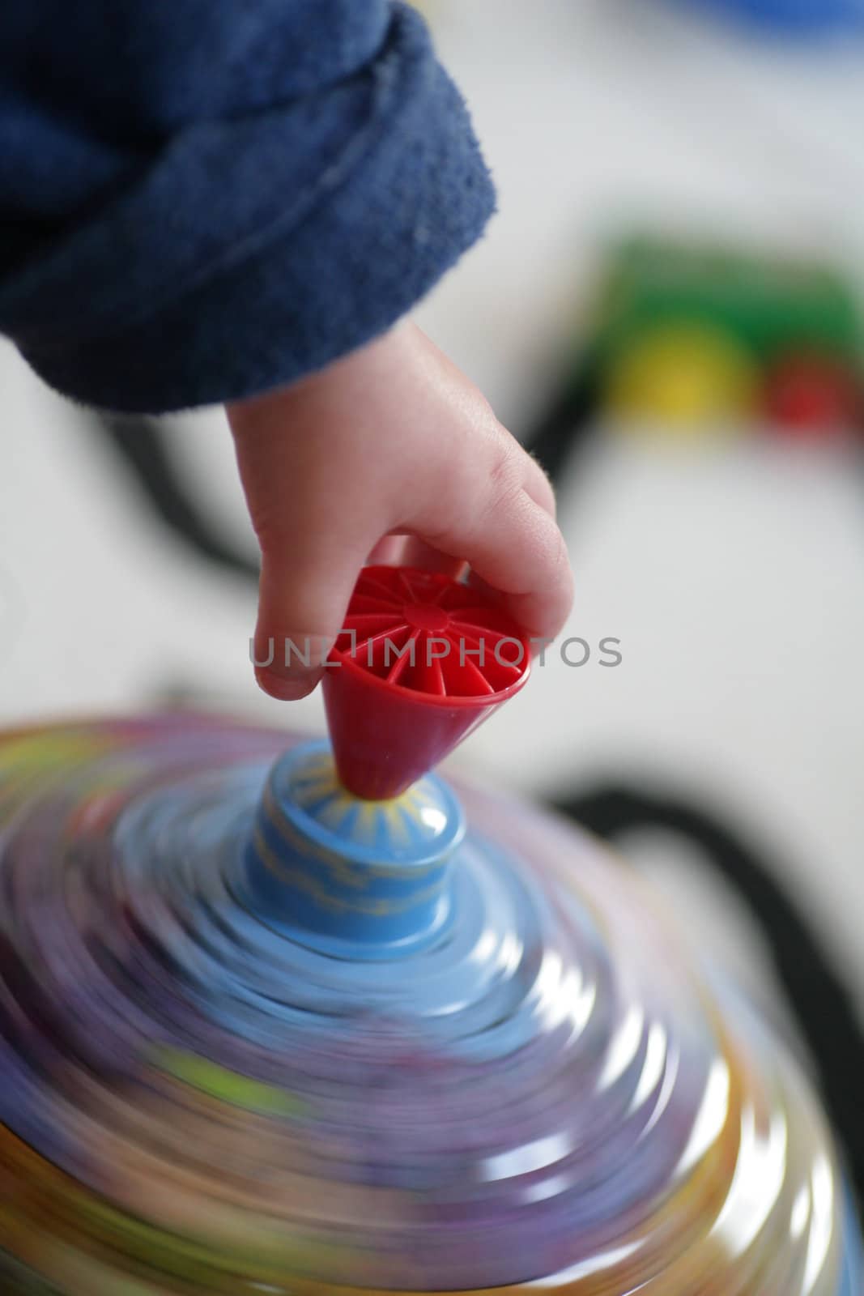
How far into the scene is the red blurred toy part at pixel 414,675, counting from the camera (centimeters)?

Approximately 33.4 cm

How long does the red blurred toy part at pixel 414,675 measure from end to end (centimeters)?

Approximately 3.7 cm

